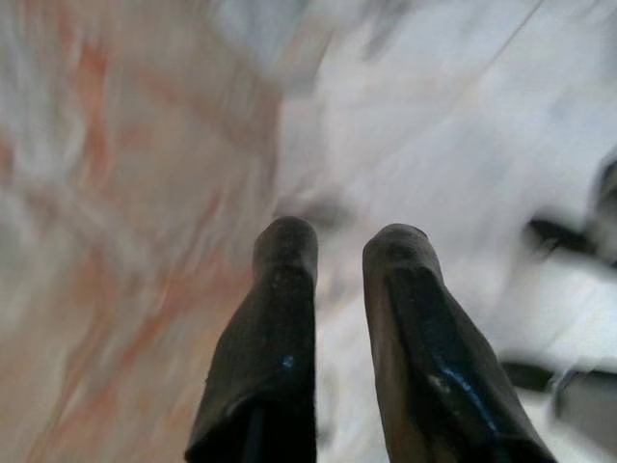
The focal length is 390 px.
Would the point at (x=21, y=225) be farther from the viewpoint than the point at (x=110, y=237)? Return a boolean.

False

The point at (x=493, y=63) is how far from the camera?

87.7 cm

In this image, which is closer: the point at (x=237, y=251) or the point at (x=98, y=127)?

The point at (x=98, y=127)

What distance separates the point at (x=110, y=237) from the point at (x=21, y=225)?

8.8 cm

Can you tell me whether the point at (x=87, y=284) or the point at (x=136, y=193) is closer to the camera?

The point at (x=87, y=284)

Estimate the distance that separates the point at (x=87, y=284) and the point at (x=98, y=127).

16.0 cm

